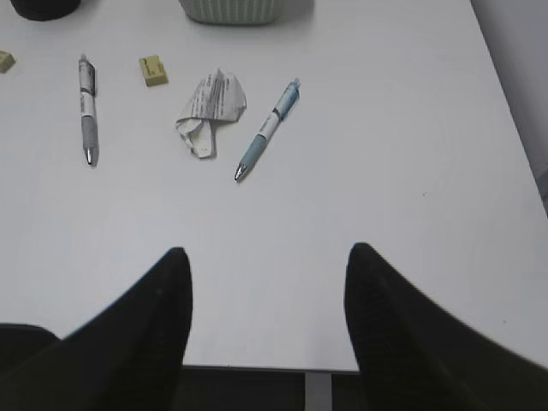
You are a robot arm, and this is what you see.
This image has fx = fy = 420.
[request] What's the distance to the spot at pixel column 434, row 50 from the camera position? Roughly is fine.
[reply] 50 cm
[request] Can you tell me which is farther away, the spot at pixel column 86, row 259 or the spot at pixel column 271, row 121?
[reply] the spot at pixel column 271, row 121
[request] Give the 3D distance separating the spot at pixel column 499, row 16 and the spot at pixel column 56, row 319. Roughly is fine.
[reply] 59 cm
